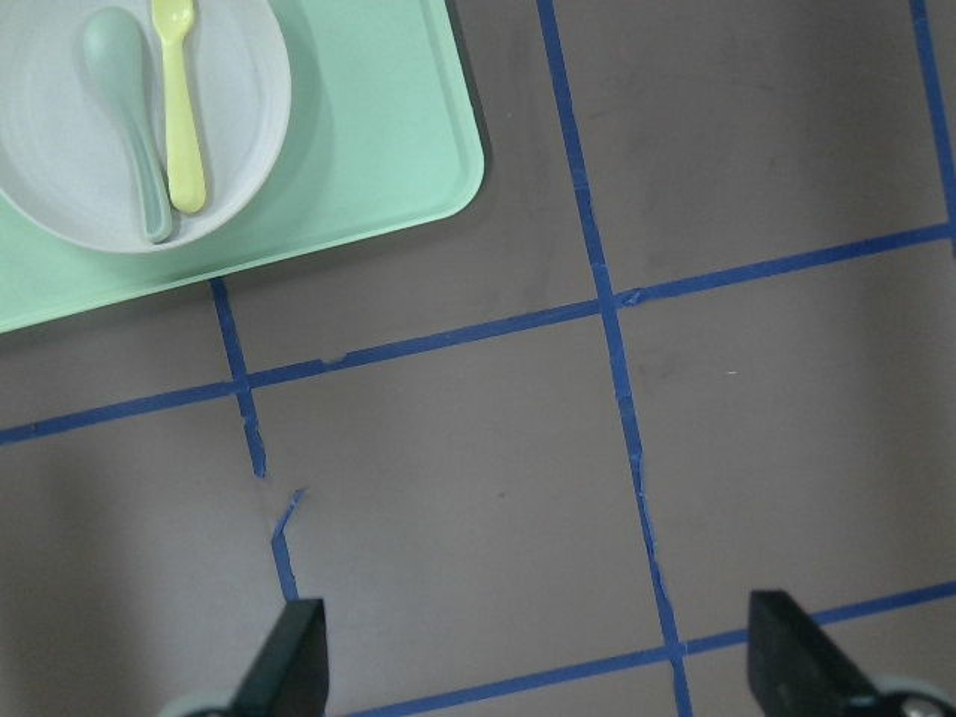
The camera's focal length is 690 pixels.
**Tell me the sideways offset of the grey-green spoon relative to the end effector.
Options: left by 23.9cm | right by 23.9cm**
left by 23.9cm

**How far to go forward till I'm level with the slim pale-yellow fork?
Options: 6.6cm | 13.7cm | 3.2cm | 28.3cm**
28.3cm

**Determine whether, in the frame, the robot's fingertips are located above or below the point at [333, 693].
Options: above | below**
above

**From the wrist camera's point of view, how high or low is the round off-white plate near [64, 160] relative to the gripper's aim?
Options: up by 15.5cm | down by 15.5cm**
up by 15.5cm

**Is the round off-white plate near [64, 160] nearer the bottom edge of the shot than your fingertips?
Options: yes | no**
no

